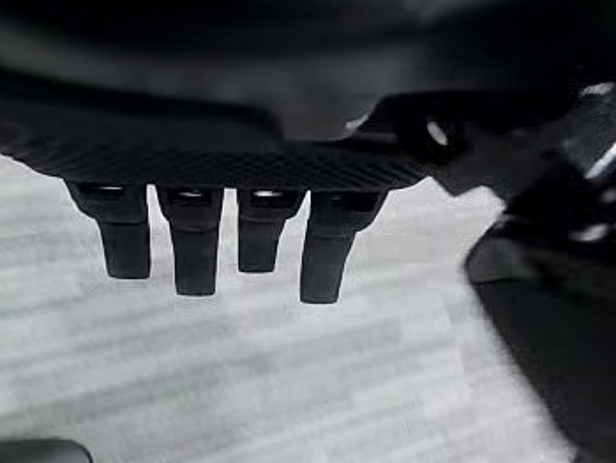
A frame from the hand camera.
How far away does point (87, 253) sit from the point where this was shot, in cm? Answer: 54.9 cm
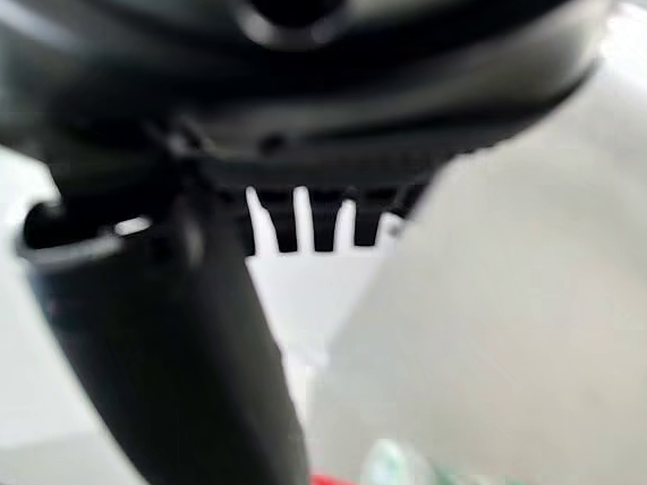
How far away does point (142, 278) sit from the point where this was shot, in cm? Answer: 6.2 cm
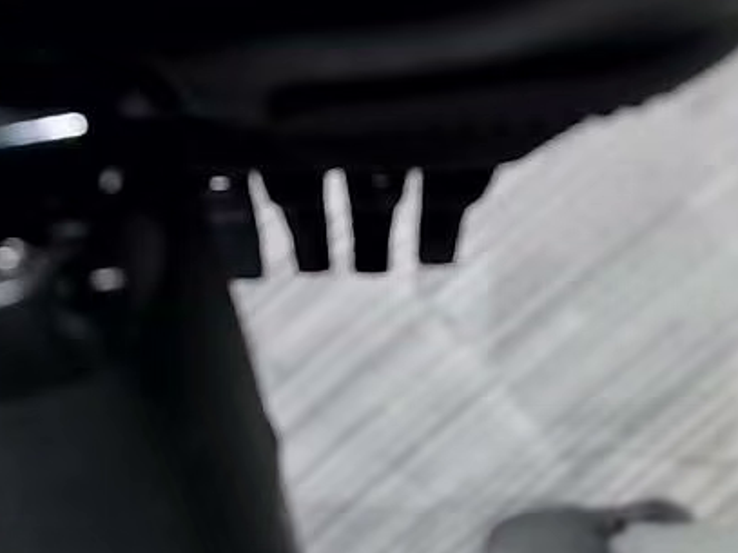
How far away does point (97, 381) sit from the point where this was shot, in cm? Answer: 6.5 cm
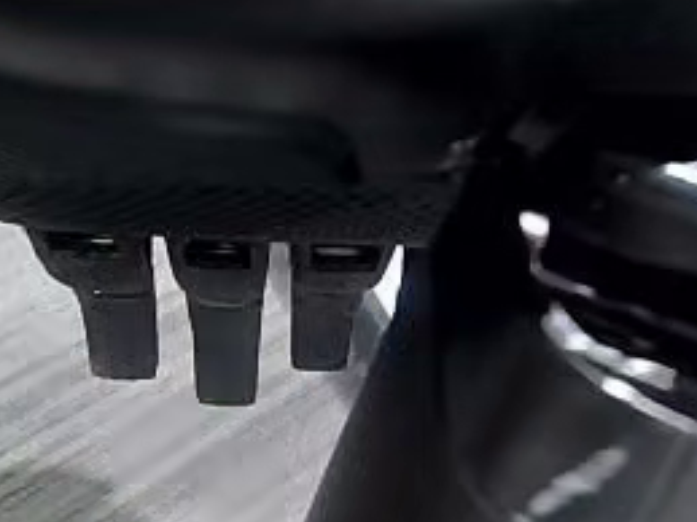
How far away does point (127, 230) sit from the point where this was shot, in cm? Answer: 8.7 cm
